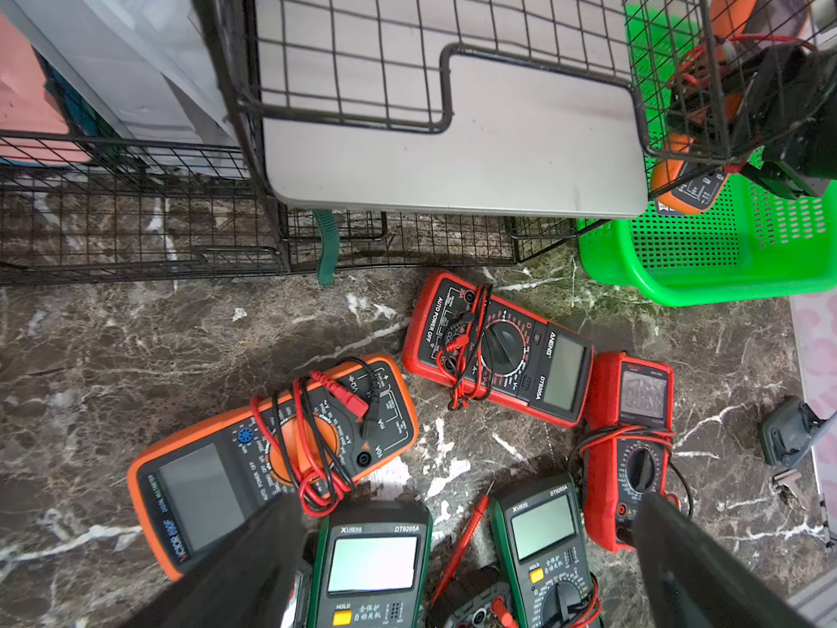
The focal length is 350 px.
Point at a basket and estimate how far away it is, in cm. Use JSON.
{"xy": [764, 247], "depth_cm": 49.5}
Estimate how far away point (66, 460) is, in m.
0.228
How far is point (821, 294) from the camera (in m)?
0.590
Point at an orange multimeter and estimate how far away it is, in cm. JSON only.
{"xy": [213, 472], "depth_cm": 22.2}
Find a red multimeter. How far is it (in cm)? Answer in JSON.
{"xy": [474, 336], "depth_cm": 30.3}
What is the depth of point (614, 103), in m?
0.215
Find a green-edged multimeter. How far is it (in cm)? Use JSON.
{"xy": [373, 548], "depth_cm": 26.7}
